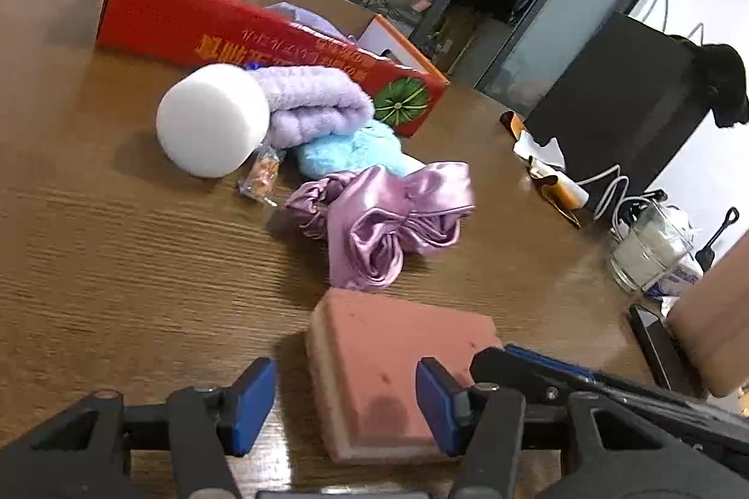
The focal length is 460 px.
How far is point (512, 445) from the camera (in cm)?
7.7
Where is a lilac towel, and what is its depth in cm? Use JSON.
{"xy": [313, 103], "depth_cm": 28.3}
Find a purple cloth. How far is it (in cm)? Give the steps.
Position in the image: (374, 216)
Edges: (373, 166), (393, 281)
Size in the image = √((393 - 373)² + (281 - 166)²) = 117 px
Real size ≈ 6.3 cm
Distance from the camera = focal length · real size / size in the image = 460 · 6.3 / 117 = 24.8 cm
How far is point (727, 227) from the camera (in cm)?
184.0
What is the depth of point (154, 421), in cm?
9.2
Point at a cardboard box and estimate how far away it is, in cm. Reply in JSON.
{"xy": [211, 17], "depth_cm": 31.1}
